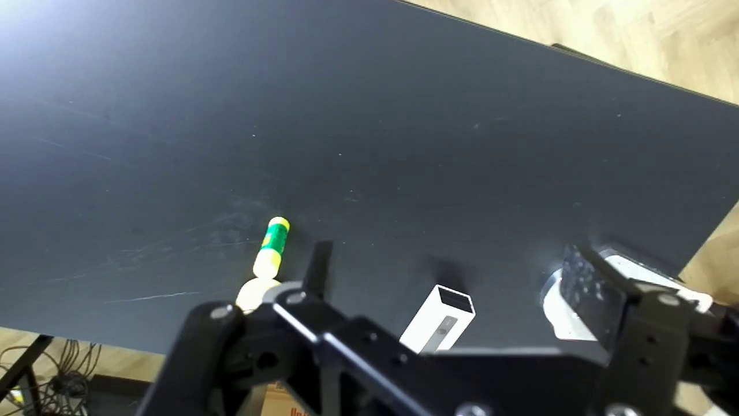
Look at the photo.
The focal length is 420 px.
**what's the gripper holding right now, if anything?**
nothing that I can see

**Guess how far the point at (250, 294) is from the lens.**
The depth is 66.5 cm.

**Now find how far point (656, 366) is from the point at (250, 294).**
Roughly 64.0 cm in a straight line.

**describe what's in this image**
A wrist-camera view of a dark tabletop over a wood-look floor, with a green and yellow cylindrical item, a white box-shaped object and another white item near the black gripper.

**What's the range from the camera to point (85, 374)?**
The depth is 192.7 cm.

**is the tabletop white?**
No, it's dark, close to black.

